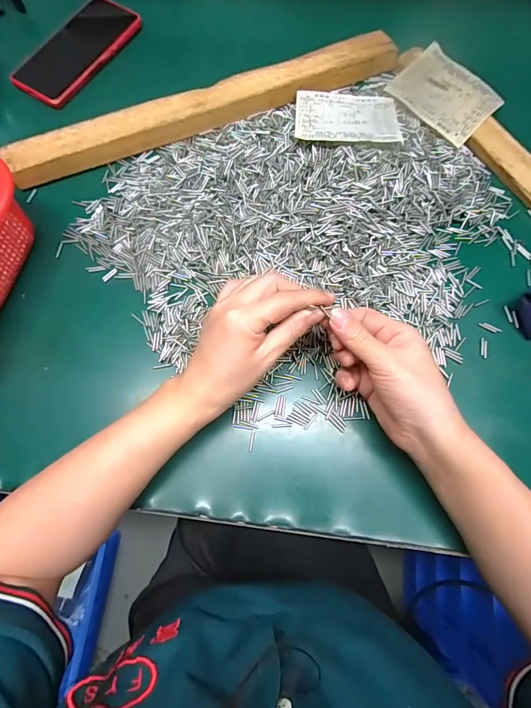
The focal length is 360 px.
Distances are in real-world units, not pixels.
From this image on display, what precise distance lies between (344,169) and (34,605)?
450 millimetres

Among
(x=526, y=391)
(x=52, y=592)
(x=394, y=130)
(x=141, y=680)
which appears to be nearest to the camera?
(x=141, y=680)

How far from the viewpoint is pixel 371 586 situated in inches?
16.01

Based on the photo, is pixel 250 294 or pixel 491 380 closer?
pixel 250 294

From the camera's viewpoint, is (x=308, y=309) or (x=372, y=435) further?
(x=372, y=435)

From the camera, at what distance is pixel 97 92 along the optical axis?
518 millimetres

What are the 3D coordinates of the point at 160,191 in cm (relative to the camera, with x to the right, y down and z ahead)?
(-11.1, -17.3, 38.1)

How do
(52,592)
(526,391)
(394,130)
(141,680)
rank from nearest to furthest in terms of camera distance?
(141,680), (52,592), (526,391), (394,130)

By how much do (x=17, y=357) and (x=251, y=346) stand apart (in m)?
0.237

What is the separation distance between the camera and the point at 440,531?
293mm

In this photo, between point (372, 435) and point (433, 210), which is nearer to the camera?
point (372, 435)

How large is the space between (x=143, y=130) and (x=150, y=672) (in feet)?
1.519

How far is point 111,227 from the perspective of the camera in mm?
377

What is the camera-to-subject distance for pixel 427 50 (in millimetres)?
416

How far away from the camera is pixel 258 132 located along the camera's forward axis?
397 millimetres

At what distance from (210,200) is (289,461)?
0.904 ft

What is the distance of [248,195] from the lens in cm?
37.6

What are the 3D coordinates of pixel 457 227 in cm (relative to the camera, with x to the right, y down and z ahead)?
(20.3, -13.3, 37.8)

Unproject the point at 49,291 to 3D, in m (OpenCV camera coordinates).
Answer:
(-0.214, -0.062, 0.356)

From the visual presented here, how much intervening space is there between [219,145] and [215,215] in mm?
92

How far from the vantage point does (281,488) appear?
31.3cm

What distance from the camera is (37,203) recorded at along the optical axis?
38.9cm

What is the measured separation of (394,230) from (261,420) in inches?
9.32
